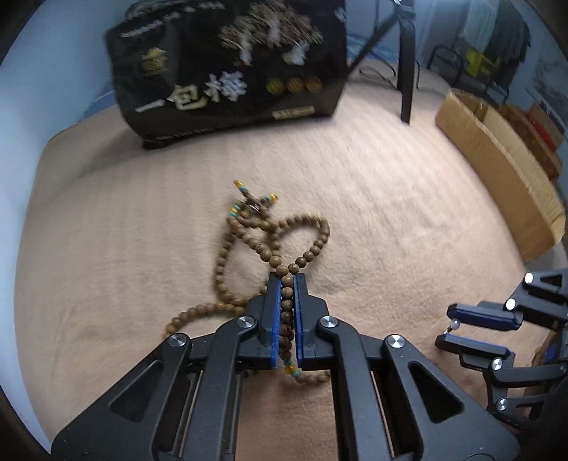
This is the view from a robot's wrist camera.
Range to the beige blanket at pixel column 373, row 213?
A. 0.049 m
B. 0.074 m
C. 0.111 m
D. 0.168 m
D
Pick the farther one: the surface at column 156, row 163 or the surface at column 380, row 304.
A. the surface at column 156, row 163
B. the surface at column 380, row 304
A
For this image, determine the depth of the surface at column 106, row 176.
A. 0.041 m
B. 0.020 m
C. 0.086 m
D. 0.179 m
D
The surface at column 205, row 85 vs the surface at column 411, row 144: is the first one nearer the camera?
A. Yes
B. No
A
